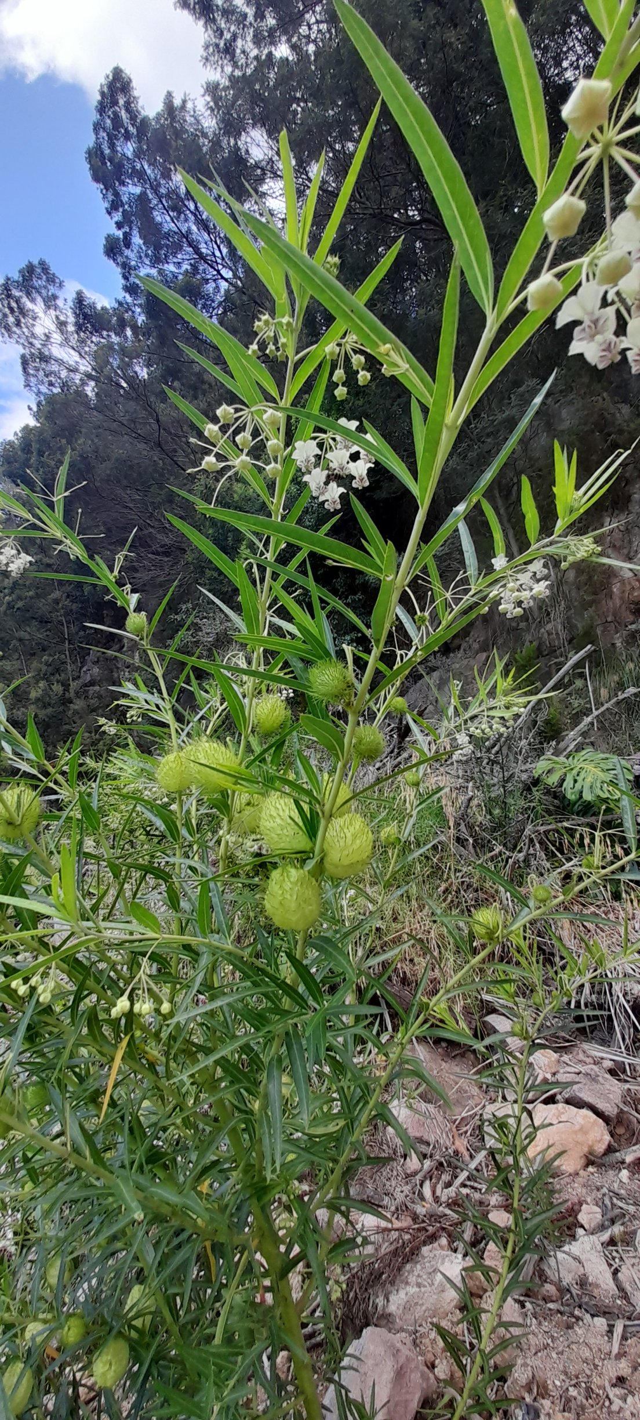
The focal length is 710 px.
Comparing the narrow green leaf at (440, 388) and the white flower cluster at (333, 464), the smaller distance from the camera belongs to the narrow green leaf.
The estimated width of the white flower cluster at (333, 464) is 4.7 cm.
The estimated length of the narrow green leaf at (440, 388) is 9.8 cm.
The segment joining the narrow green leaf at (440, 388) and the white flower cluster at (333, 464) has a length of 17.3 cm.
